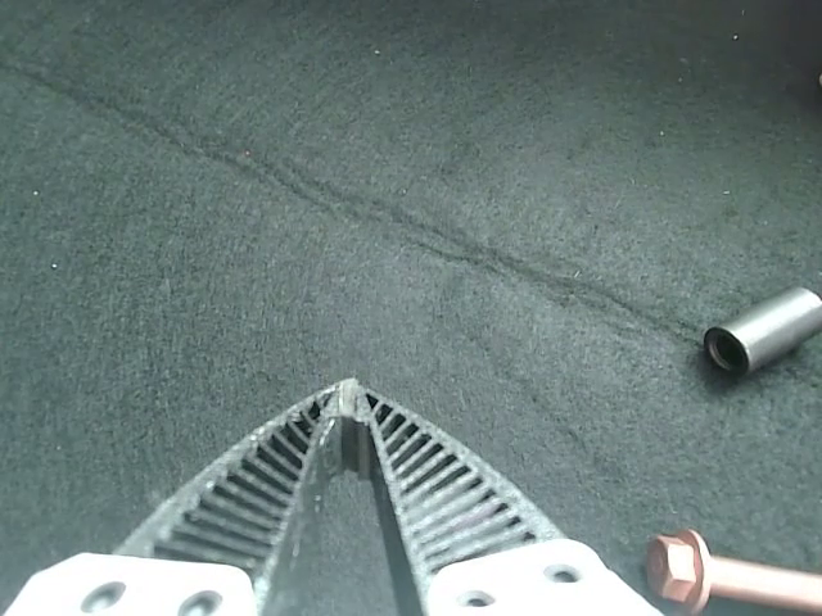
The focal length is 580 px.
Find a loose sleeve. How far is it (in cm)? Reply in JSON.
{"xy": [766, 331], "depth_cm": 20.6}
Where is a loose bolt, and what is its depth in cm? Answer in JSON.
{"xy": [734, 576], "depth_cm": 15.9}
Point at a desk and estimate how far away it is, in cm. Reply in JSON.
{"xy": [387, 193], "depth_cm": 26.8}
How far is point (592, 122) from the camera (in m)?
0.289
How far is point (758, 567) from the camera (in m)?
0.163
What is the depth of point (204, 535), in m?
0.082
